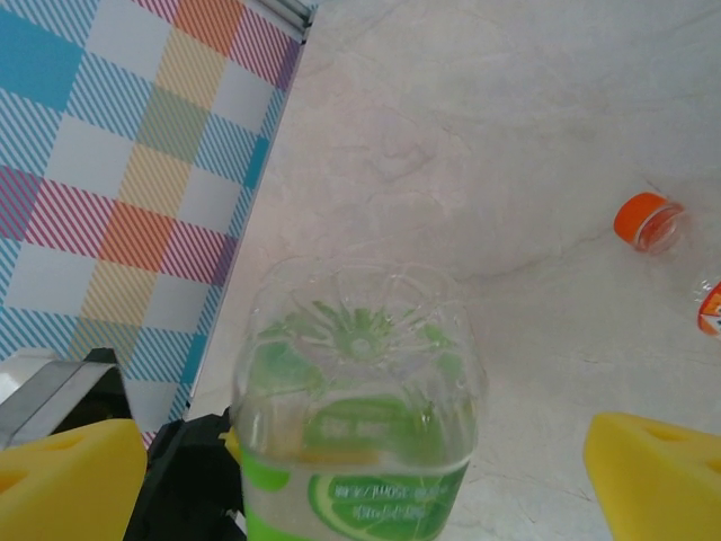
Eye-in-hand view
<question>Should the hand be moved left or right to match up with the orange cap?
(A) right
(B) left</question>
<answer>(A)</answer>
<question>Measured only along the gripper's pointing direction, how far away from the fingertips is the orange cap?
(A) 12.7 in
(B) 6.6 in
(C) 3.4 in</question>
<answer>(B)</answer>
